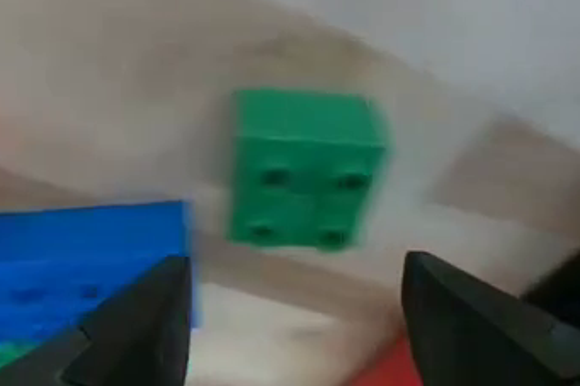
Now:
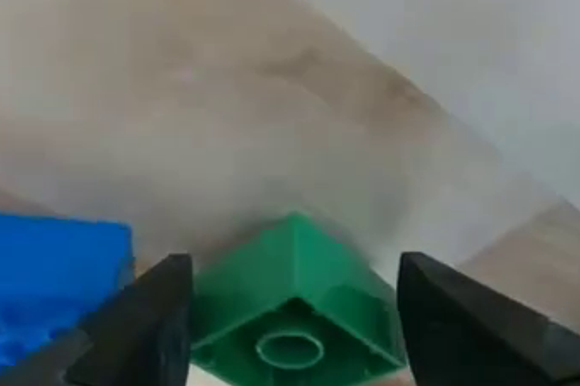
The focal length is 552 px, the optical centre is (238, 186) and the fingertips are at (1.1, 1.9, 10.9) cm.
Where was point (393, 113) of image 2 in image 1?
[359, 68]
